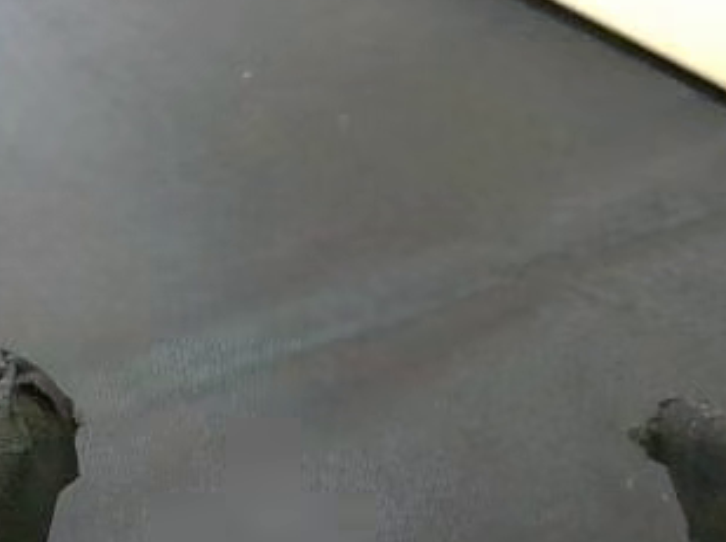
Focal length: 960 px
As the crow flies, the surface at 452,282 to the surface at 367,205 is thirty millimetres.
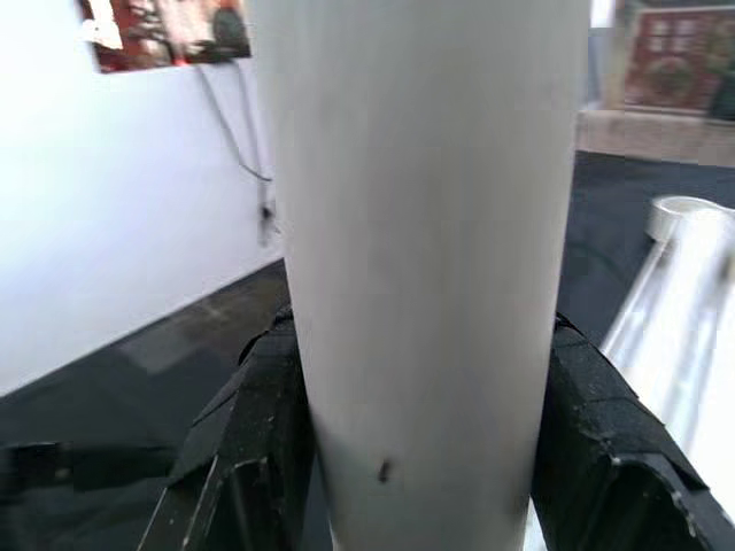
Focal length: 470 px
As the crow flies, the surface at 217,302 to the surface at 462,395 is four hundred seven millimetres.
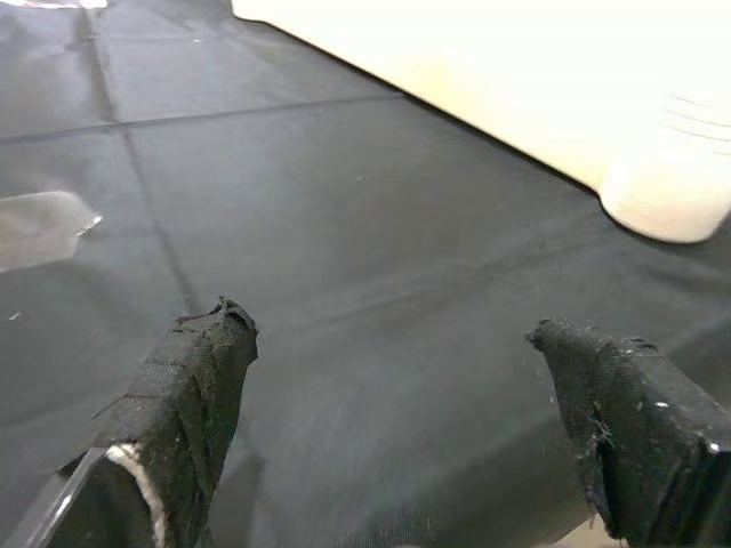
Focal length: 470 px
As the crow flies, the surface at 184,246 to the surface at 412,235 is one hundred eight millimetres.
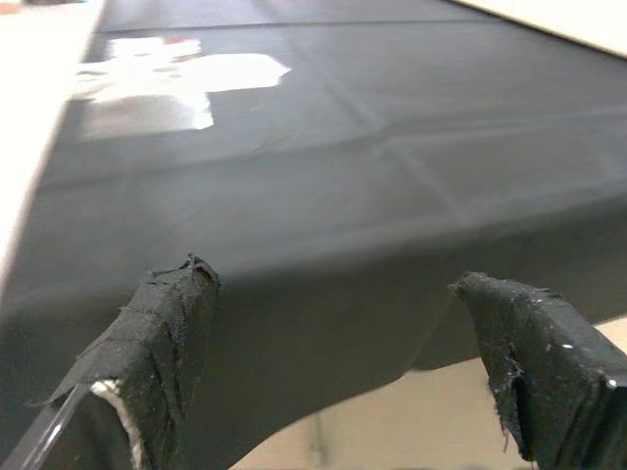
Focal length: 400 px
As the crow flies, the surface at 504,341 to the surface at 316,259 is seventy-five millimetres.
